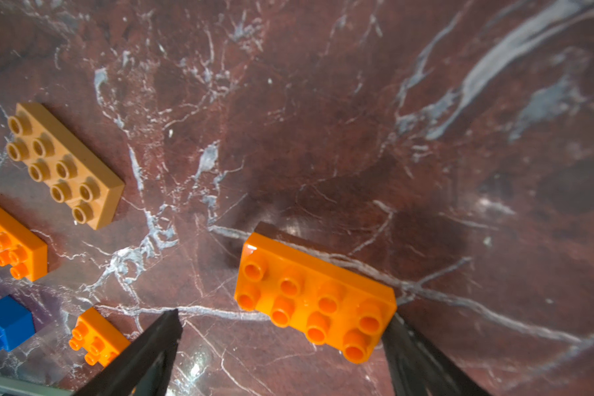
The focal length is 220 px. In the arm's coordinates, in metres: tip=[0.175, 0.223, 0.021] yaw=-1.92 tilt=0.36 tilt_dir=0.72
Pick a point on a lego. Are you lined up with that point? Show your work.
Lego: pixel (60, 161)
Where the gripper would land: (280, 320)
Error right in the picture ≈ -0.115 m
Error up in the picture ≈ 0.058 m
Picture right, in the arm's axes = (cos(yaw), sin(yaw)) = (cos(-1.92), sin(-1.92)) = (-0.342, -0.940)
Picture up, in the arm's axes = (-sin(yaw), cos(yaw)) = (0.940, -0.342)
Move = error right × picture right + error up × picture up = -0.115 × (-0.342, -0.940) + 0.058 × (0.940, -0.342) = (0.094, 0.088) m
New position = tip + move = (0.175, 0.223) + (0.094, 0.088) = (0.269, 0.311) m
Distance to move = √(0.094² + 0.088²) = 0.129 m
Lined up (within 0.02 m)? 0.129 ≥ 0.02, so no
